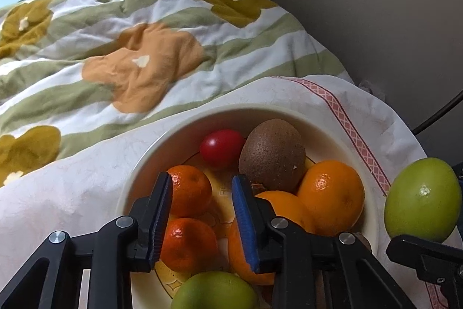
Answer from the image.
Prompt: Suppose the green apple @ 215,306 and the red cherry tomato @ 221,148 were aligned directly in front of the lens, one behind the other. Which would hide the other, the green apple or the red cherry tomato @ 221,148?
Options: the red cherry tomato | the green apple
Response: the green apple

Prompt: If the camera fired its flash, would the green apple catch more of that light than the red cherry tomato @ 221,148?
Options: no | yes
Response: yes

